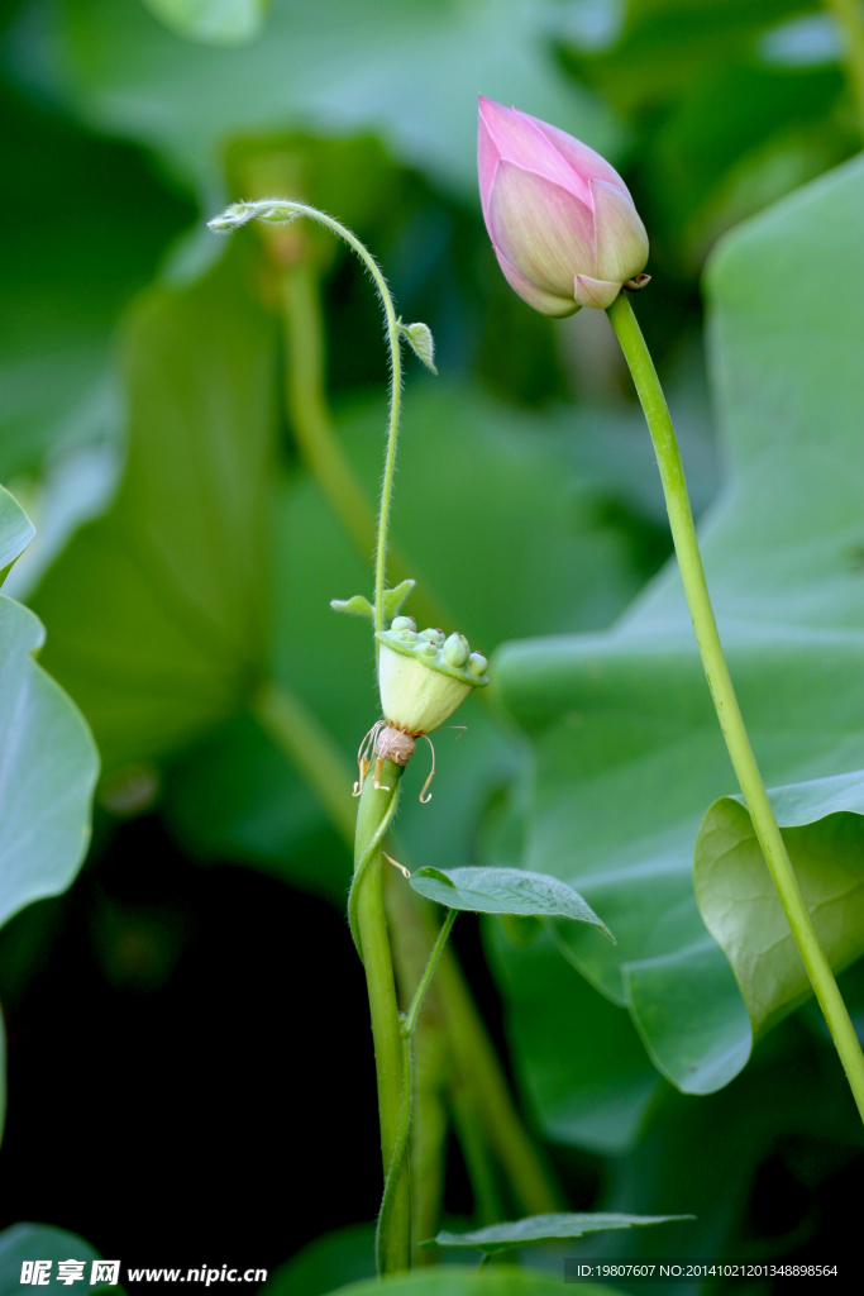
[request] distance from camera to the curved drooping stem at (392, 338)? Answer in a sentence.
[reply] That's 0.571 metres.
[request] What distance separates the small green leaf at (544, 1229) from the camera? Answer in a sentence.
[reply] The small green leaf at (544, 1229) sits about 0.569 metres away.
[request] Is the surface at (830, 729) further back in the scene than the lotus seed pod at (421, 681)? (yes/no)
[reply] Yes.
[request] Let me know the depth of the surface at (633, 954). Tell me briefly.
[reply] 0.778 metres.
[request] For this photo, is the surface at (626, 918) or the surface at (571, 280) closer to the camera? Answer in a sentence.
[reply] The surface at (571, 280) is nearer.
